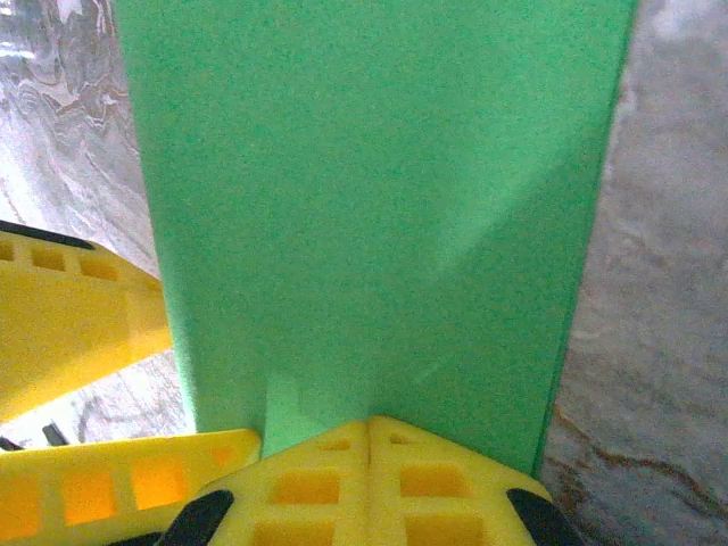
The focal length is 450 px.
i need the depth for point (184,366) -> 12.3 cm
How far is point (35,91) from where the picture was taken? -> 19.2 cm
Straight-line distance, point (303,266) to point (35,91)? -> 18.6 cm
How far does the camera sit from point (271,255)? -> 9.0 cm
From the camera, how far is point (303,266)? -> 8.6 cm
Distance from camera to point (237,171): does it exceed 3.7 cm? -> yep
